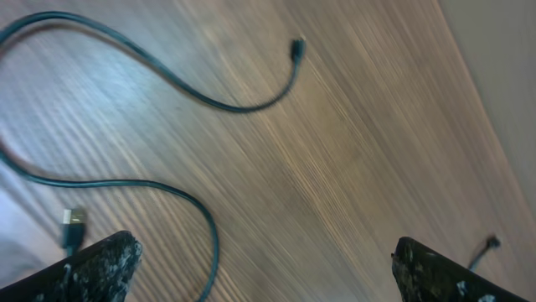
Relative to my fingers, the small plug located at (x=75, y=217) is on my left.
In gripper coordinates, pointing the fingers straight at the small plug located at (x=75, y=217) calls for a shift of 0.17 meters to the left and 0.08 meters down.
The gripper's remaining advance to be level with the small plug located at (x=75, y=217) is 0.11 meters.
